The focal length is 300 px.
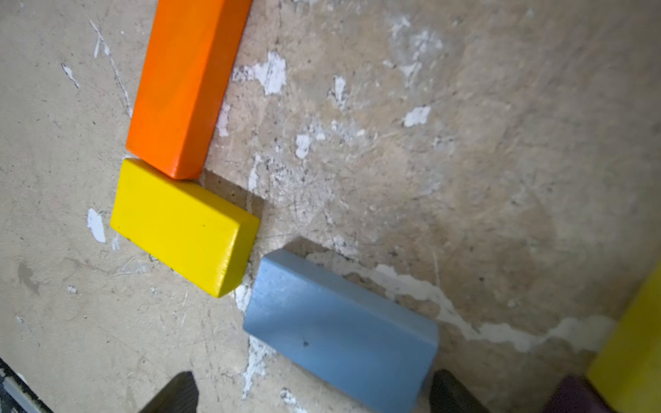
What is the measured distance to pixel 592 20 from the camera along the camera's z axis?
83 mm

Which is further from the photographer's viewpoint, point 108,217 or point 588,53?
point 108,217

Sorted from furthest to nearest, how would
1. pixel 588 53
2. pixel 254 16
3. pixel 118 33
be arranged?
pixel 118 33
pixel 254 16
pixel 588 53

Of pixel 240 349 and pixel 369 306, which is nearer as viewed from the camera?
pixel 369 306

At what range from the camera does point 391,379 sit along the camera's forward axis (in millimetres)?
89

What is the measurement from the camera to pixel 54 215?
15.4 cm

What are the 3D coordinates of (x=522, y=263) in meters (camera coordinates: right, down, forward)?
(0.056, 0.016, 0.091)

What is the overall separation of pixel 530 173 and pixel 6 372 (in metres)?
0.317

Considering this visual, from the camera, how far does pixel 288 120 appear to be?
109mm

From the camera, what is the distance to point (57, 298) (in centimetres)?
15.9

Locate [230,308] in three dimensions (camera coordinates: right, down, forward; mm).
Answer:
(-44, 41, 123)

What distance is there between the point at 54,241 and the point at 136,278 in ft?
0.212

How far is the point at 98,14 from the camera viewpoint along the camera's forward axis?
0.437ft

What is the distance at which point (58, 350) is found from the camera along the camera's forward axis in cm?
16.2

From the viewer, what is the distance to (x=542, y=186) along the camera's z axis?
8.9 cm

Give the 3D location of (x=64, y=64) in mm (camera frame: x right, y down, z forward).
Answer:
(-135, -67, 143)

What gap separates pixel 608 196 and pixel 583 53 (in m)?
0.036

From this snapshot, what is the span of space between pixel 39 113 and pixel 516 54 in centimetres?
21.9

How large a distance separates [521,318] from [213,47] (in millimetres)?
128

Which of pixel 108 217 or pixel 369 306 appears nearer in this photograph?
pixel 369 306

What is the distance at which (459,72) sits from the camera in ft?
0.304

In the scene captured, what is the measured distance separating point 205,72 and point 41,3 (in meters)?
0.124

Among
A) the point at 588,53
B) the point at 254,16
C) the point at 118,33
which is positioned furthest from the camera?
the point at 118,33
